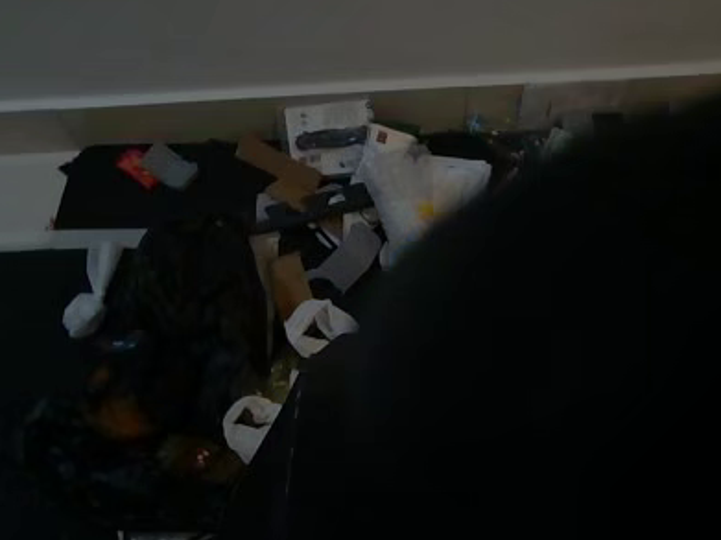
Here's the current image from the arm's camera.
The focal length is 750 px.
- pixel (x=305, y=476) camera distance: 0.090 metres
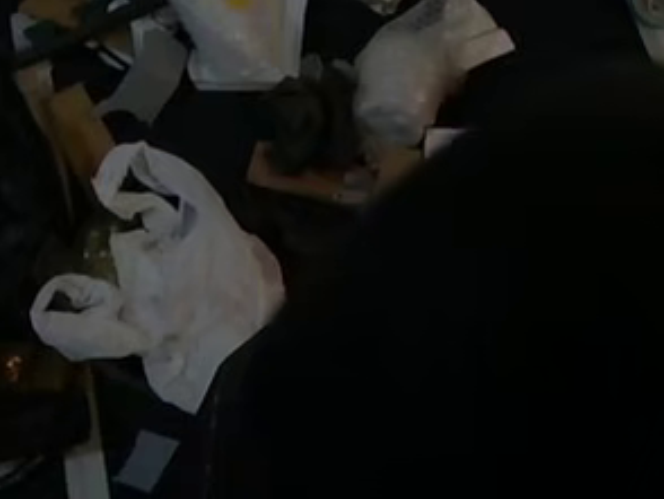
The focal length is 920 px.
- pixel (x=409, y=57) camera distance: 0.739 metres
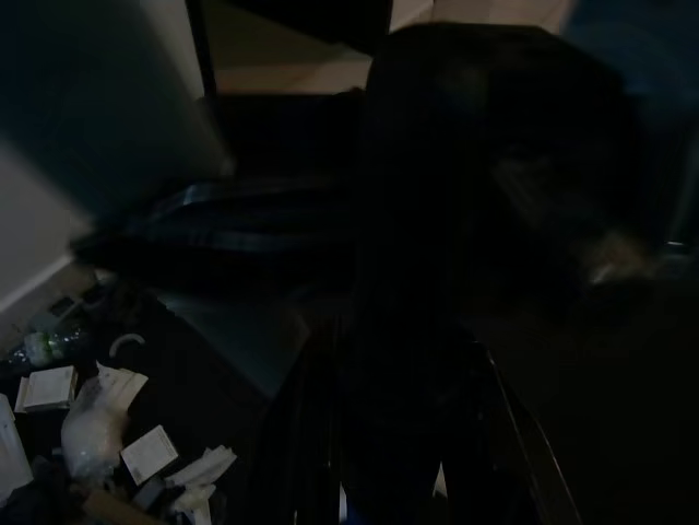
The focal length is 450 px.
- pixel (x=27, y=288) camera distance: 0.711 metres
